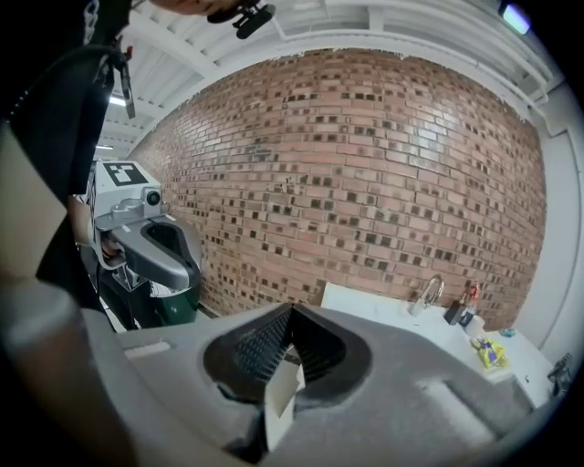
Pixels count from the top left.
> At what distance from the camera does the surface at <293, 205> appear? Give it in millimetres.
746 millimetres
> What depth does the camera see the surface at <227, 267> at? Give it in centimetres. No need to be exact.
98 centimetres
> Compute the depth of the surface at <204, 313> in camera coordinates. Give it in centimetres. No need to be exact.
119 centimetres
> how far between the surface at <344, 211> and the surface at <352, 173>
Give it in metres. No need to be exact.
0.19 metres
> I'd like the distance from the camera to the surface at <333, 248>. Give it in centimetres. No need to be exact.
70 centimetres
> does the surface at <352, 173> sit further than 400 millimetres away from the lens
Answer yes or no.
Yes
